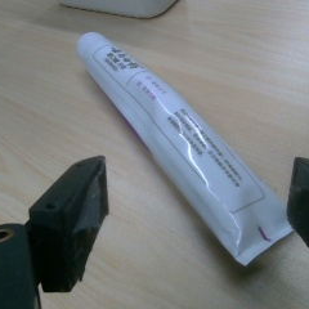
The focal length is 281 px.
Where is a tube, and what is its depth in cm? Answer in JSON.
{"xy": [177, 135], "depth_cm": 13.9}
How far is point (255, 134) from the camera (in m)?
0.170
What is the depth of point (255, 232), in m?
0.116
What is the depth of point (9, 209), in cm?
16.5
